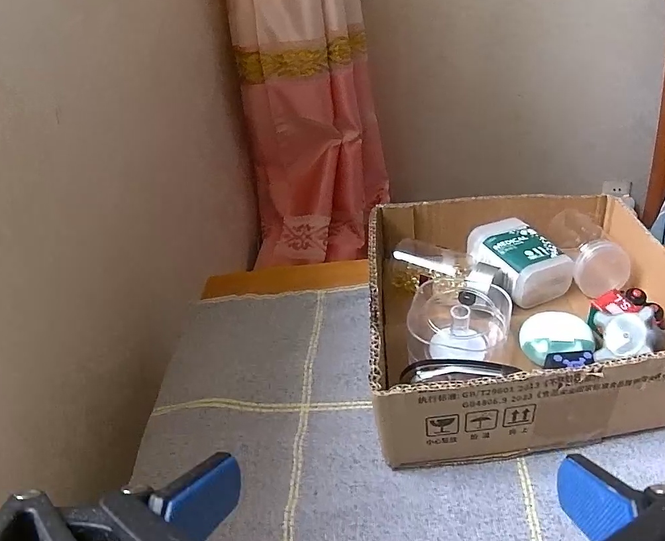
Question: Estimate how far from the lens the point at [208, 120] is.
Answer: 28.5 in

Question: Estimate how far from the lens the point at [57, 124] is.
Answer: 14.6 in

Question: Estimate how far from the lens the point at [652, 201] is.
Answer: 39.6 in

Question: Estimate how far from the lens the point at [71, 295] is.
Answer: 15.3 in

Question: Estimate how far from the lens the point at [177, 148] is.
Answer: 24.3 in

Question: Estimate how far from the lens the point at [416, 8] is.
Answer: 38.5 in

